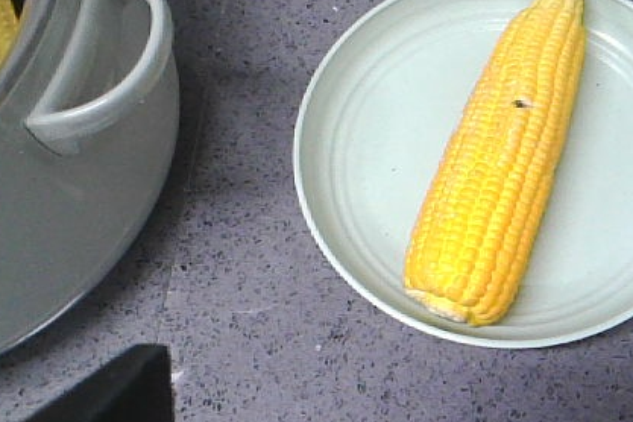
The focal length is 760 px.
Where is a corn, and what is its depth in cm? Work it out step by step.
Position in the image: (483, 207)
Endpoints: (459, 127), (558, 160)
Span in pixels = √((558 − 459)² + (160 − 127)²) = 104 px
Real span ≈ 4.5 cm
Depth = focal length × real span ÷ span in pixels = 760 × 4.5 ÷ 104 = 32.9 cm
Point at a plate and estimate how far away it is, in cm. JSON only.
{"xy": [632, 211], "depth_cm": 35.1}
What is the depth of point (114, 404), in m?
0.10
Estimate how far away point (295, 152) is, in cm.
35.4
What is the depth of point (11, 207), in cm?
27.0
